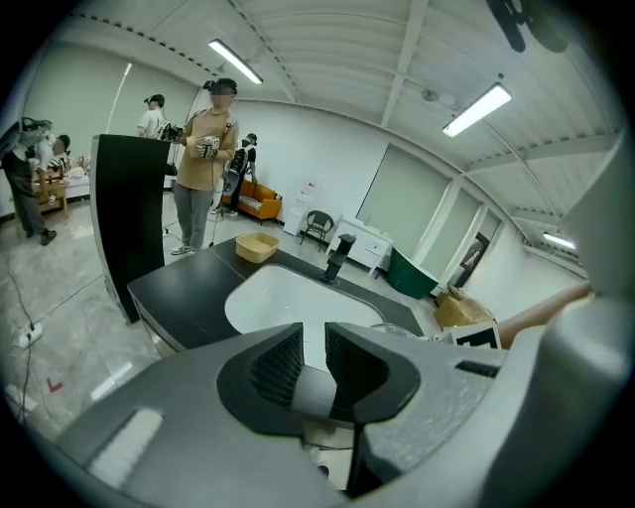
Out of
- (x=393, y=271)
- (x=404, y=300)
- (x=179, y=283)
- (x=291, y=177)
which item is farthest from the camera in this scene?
(x=291, y=177)

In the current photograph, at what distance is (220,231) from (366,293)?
2.308 metres

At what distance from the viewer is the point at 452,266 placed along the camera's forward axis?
2.808 meters

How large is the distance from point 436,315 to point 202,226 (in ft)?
12.337

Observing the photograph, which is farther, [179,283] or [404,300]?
[404,300]

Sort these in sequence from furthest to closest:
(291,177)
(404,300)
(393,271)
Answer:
(291,177)
(393,271)
(404,300)

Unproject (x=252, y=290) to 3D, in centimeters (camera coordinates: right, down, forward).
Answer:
(-17.3, 11.1, 38.7)

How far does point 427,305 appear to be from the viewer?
256.1 cm

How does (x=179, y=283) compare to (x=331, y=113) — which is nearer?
(x=179, y=283)

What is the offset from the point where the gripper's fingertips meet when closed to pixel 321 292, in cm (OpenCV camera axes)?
(1.5, 9.1, 38.8)

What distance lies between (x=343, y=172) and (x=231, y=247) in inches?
119.97

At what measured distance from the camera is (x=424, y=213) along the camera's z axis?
2.811m

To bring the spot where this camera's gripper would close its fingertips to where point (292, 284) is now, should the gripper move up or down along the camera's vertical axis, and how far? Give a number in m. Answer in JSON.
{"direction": "down", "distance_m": 0.061}

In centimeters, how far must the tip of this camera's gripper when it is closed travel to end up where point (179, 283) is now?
35.6

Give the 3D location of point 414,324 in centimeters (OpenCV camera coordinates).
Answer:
(38.1, 28.9, 48.0)

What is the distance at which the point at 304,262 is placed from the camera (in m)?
0.605

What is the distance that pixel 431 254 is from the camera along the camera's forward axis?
2.951 m

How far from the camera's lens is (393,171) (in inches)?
107.19

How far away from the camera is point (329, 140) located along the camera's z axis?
2748mm

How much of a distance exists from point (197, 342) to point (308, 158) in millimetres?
3493

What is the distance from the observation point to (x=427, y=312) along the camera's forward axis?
2304 millimetres

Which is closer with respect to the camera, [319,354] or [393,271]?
[319,354]

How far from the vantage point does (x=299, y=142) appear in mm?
2869

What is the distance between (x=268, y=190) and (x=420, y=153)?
337.2 cm

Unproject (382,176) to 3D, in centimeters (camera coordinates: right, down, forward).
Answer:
(141.2, -155.8, 280.6)

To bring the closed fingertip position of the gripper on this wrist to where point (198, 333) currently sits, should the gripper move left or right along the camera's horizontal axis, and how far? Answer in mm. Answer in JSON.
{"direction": "left", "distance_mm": 214}

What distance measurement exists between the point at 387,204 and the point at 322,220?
4.701 ft
